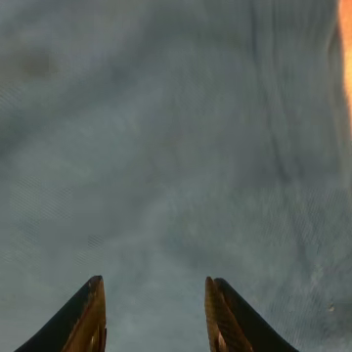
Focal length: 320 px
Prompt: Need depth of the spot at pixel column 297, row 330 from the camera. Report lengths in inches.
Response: 6.0 in

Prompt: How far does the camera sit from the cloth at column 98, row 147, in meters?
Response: 0.122 m

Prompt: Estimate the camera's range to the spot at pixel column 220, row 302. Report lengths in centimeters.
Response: 7.8 cm

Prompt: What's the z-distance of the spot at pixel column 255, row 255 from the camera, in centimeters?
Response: 14.0 cm

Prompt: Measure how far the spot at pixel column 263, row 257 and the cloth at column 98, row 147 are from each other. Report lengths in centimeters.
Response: 8.5 cm

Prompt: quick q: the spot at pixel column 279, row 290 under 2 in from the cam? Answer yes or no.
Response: No

